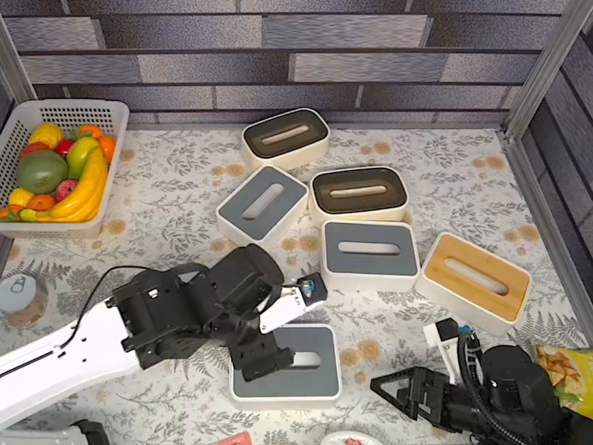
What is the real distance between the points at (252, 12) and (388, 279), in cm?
60.4
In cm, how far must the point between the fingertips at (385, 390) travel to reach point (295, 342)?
15.9
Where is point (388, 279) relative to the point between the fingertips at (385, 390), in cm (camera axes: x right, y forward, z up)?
5.1, 16.8, 13.1
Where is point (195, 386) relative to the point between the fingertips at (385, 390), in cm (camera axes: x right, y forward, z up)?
-29.7, 9.8, -3.7
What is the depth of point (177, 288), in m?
0.500
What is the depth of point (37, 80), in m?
1.161
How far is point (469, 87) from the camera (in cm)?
119.4
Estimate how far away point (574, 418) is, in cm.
58.2
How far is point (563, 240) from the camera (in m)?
1.085
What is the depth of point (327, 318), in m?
0.924
